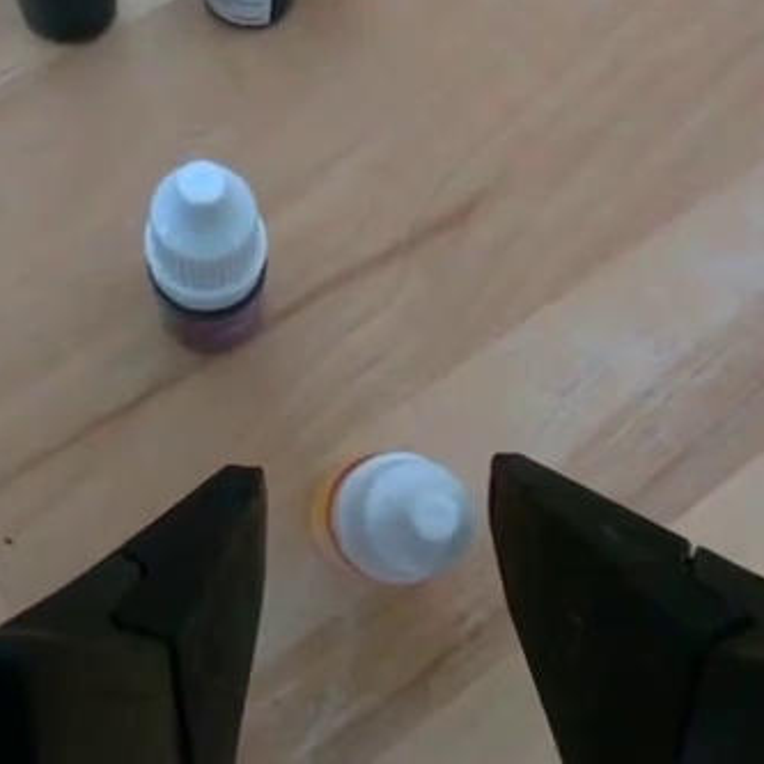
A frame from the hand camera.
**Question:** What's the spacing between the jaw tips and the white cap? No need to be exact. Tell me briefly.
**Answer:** 0.02 m, roughly.

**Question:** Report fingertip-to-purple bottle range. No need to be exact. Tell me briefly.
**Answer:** Approximately 0.04 m.

